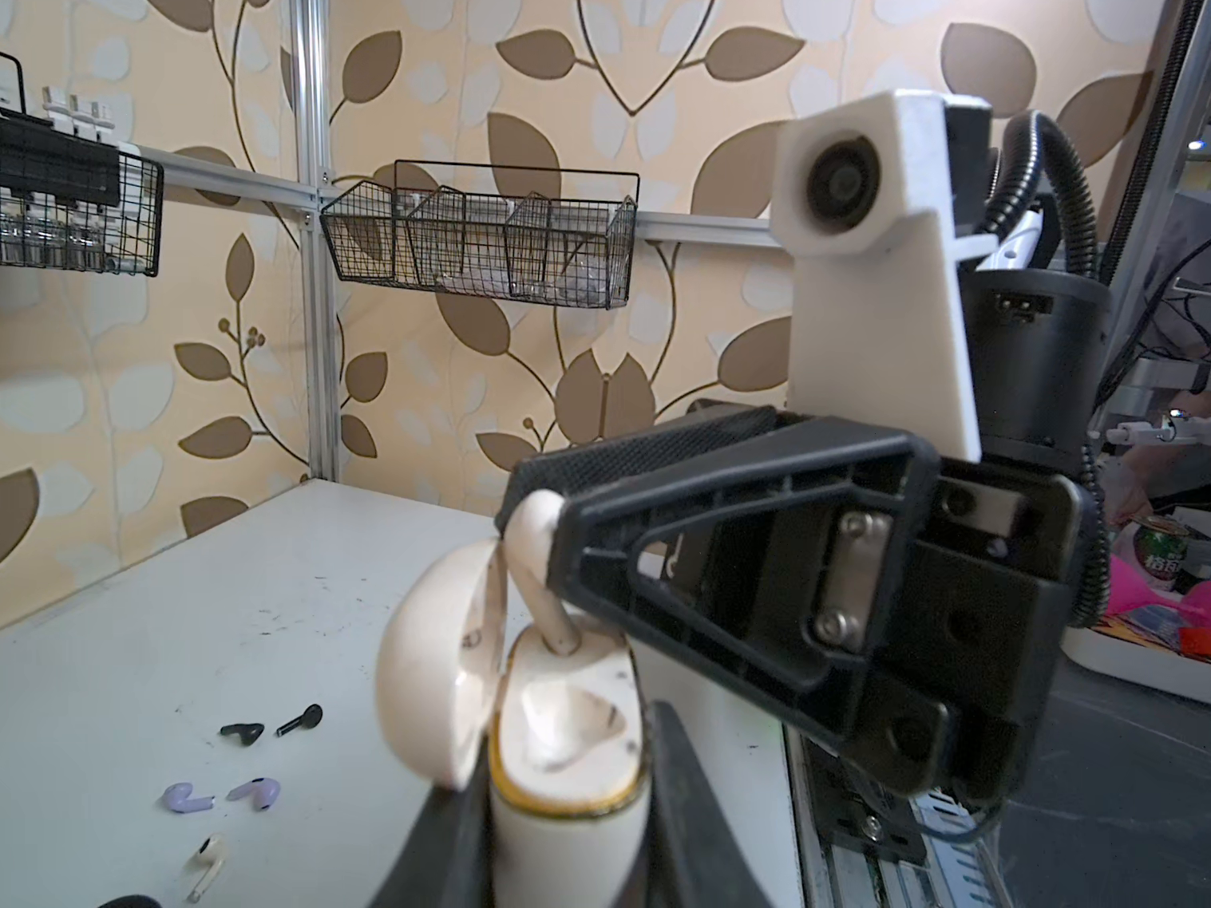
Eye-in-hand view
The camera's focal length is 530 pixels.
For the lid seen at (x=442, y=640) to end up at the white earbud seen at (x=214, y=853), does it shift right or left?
left
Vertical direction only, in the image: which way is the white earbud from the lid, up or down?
down
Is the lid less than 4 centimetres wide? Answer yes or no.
yes
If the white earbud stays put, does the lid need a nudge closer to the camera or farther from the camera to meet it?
farther
